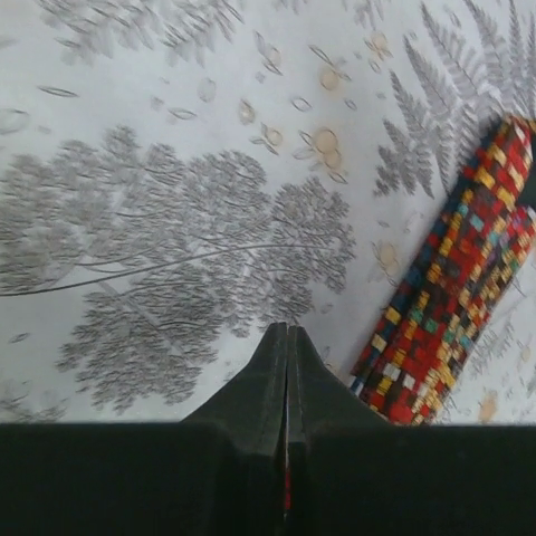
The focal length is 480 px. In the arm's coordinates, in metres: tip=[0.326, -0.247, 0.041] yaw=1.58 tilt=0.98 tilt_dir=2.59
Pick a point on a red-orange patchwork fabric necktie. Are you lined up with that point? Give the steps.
Red-orange patchwork fabric necktie: pixel (500, 209)
Spot straight below the gripper: (236, 318)
Offset right in the image ≈ 0.137 m
Offset up in the image ≈ 0.042 m
Image right, in the arm's axes = (cos(yaw), sin(yaw)) = (cos(1.58), sin(1.58)) = (-0.009, 1.000)
Image up, in the arm's axes = (-sin(yaw), cos(yaw)) = (-1.000, -0.009)
Move = offset right × image right + offset up × image up = 0.137 × (-0.009, 1.000) + 0.042 × (-1.000, -0.009) = (-0.043, 0.137) m
New position = tip + move = (0.326, -0.247) + (-0.043, 0.137) = (0.283, -0.110) m
Length of the move = √((-0.043)² + 0.137²) = 0.144 m
Lined up (within 0.02 m)? 0.144 ≥ 0.02, so no
